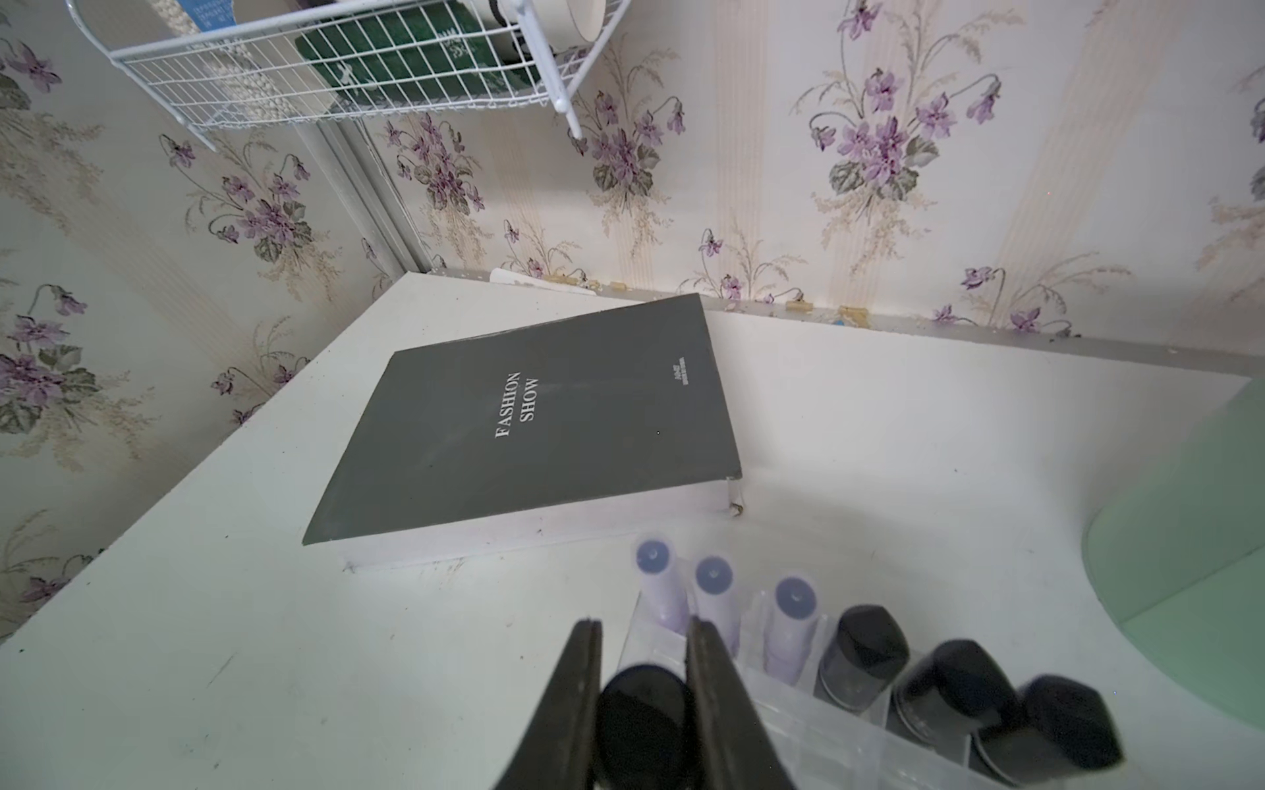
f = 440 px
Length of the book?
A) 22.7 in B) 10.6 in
B) 10.6 in
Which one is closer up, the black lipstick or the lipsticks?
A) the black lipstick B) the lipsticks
A) the black lipstick
